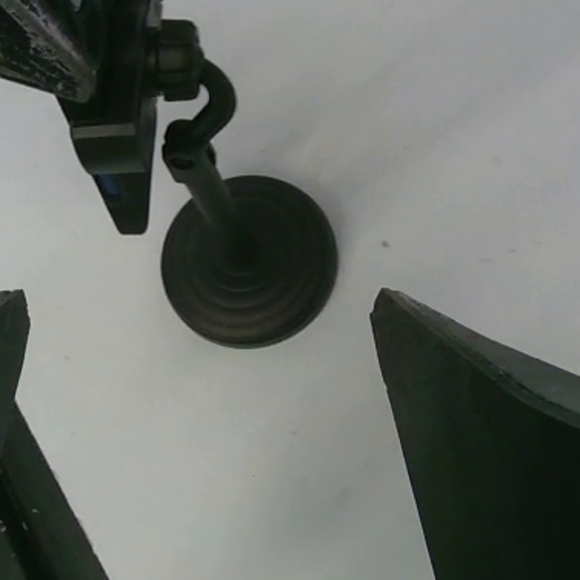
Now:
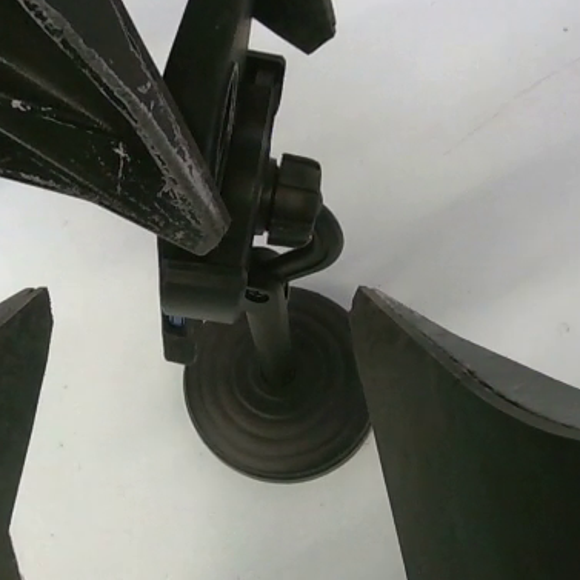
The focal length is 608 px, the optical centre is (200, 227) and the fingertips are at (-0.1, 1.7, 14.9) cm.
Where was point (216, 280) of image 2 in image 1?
[114, 129]
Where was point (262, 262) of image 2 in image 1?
[181, 131]
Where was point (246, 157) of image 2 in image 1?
[128, 26]
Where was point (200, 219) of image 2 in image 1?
[69, 66]
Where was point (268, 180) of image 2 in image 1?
[150, 44]
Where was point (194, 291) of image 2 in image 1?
[100, 143]
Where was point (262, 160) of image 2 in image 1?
[140, 26]
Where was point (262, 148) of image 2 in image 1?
[139, 16]
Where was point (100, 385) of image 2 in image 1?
[93, 303]
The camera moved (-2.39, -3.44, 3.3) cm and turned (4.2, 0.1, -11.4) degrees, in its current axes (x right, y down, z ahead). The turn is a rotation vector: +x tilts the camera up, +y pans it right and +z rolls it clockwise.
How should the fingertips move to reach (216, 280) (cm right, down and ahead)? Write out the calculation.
Same point in image 1: (114, 129)
Lens distortion: small
Corrected for the turn = (114, 129) rotated by (-4.2, -0.1, 11.4) degrees = (130, 159)
Shift in y = 159 − 280 = -121 px
Pixels from centre = 159 − 227 = -68 px
Depth = (focal length × move down − pixels from centre × move ahead) / shift = (608 × (-3.44) − (-68) × 3.3) / (-121) = (-2091.52 − (-224.4)) / (-121) = -1867.12 / (-121) = 15.4 cm
Right of the camera = (x − centre x) × depth / focal length = (216 − 200) × 15.4 / 608 = 0.4 cm
Down from the camera = (y − centre y) × depth / focal length = (280 − 227) × 15.4 / 608 = 1.3 cm
From the fingertips = (right, down, depth) − fingertips = (0.4, 1.3, 15.4) − (-0.1, 1.7, 14.9) = (0.5, -0.4, 0.5) cm
Between the fingers? maybe
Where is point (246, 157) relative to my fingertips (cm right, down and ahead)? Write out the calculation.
Same point in image 1: (128, 26)
Lens distortion: small
Corrected for the turn = (128, 26) rotated by (-4.2, -0.1, 11.4) degrees = (164, 64)
Shift in y = 64 − 157 = -93 px
Pixels from centre = 64 − 227 = -163 px
Depth = (focal length × move down − pixels from centre × move ahead) / shift = (608 × (-3.44) − (-163) × 3.3) / (-93) = (-2091.52 − (-537.9)) / (-93) = -1553.62 / (-93) = 16.7 cm
Right of the camera = (x − centre x) × depth / focal length = (246 − 200) × 16.7 / 608 = 1.3 cm
Down from the camera = (y − centre y) × depth / focal length = (157 − 227) × 16.7 / 608 = -1.9 cm
From the fingertips = (right, down, depth) − fingertips = (1.3, -1.9, 16.7) − (-0.1, 1.7, 14.9) = (1.4, -3.6, 1.8) cm
Between the fingers? no
